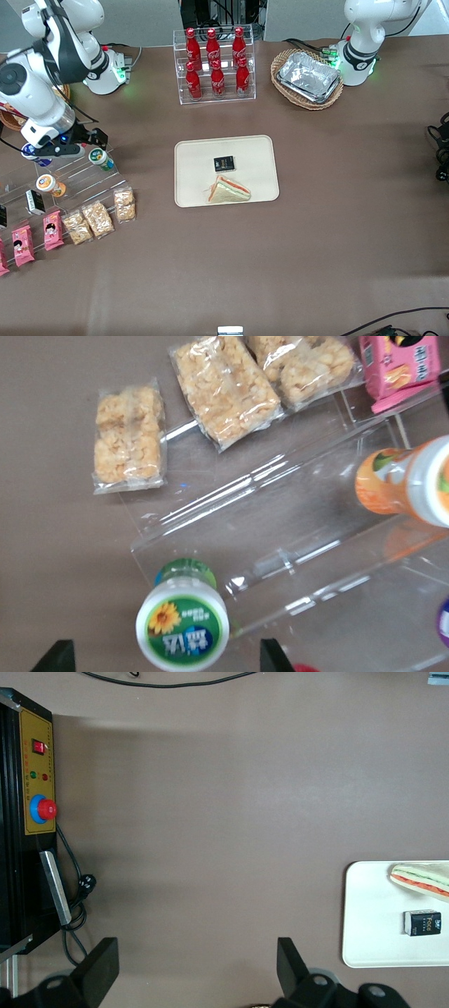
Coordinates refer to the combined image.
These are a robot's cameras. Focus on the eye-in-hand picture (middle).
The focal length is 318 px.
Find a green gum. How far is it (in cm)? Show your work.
Location: (183, 626)
Edge pixels: (146, 598), (227, 639)
Apparent size = sqrt((227 - 146)^2 + (639 - 598)^2) = 91 px
Physical size ≈ 5.4 cm
Distance from the camera = focal length * physical size / apparent size = 318 * 5.4 / 91 = 18.9 cm
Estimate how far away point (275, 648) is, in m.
0.12
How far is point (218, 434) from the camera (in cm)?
29.0
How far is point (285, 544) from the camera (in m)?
0.34
